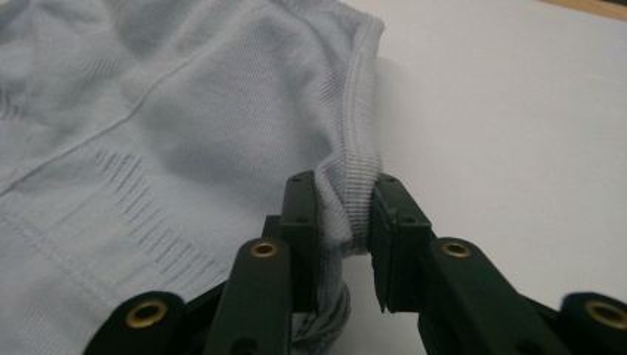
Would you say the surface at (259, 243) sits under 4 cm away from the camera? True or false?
False.
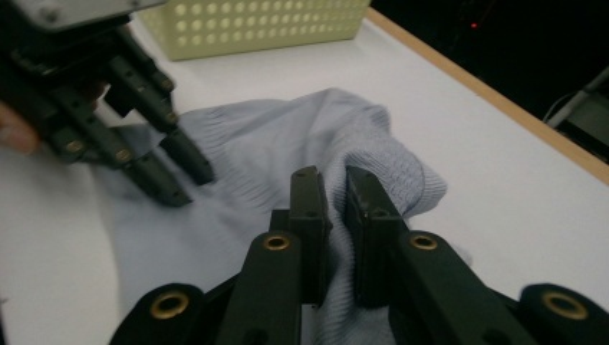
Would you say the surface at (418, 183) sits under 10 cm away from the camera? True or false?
False.
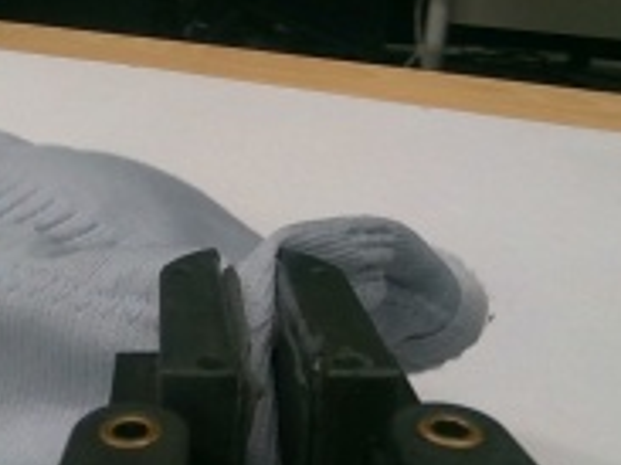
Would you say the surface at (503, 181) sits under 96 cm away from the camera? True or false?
True.
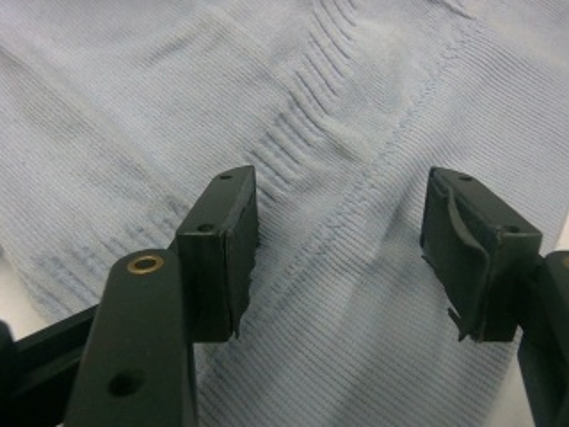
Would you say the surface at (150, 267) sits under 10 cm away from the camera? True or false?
True.
